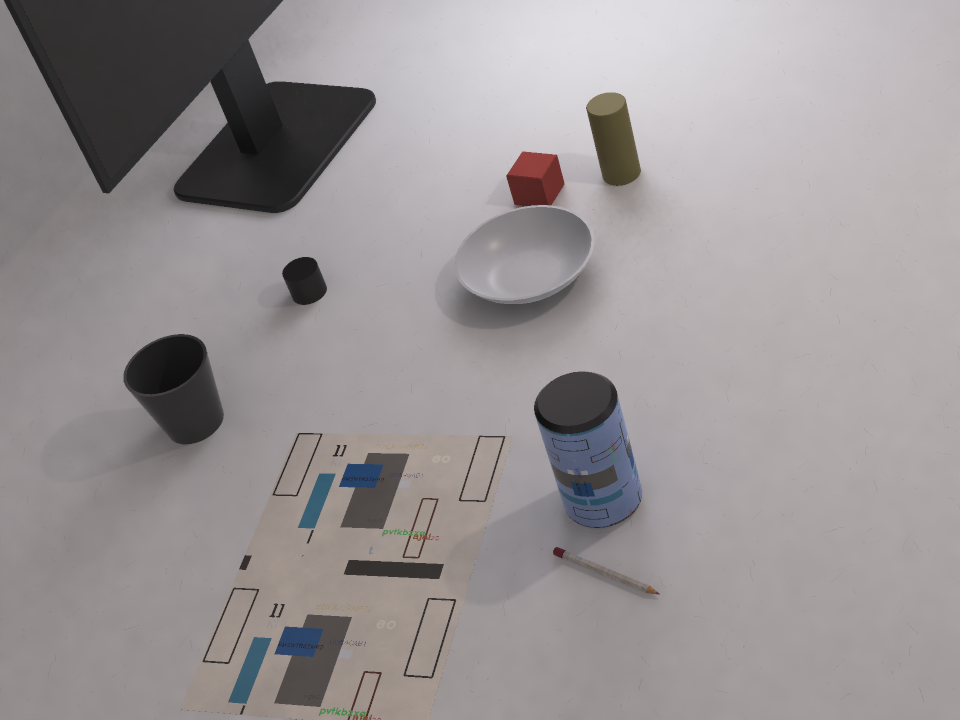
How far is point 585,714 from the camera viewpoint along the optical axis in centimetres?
114.3

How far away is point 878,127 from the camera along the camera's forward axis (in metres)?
1.547

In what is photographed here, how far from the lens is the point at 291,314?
1561 mm

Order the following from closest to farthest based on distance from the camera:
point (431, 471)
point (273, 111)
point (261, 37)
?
point (431, 471), point (273, 111), point (261, 37)

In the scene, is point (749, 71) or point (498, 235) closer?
point (498, 235)

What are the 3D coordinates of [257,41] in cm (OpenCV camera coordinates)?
(-28.2, -40.4, 197.2)

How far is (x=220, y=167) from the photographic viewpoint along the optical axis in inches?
69.52

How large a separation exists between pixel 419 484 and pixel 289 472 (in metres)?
0.129

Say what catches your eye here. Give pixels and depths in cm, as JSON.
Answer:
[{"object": "can", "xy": [589, 448], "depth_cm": 119.6}, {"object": "cup", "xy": [185, 403], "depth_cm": 141.5}]

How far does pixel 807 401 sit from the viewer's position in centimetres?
131.0

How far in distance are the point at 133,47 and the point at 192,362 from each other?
1.087ft

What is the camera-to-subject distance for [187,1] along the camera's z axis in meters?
1.606

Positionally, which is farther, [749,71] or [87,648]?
[749,71]

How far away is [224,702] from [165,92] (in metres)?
0.669

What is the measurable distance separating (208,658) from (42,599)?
19.0 centimetres

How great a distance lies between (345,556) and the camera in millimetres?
1310

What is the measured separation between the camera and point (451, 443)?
54.16 inches

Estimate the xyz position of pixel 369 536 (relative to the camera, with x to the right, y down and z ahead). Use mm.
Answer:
(-94, 150, 1320)
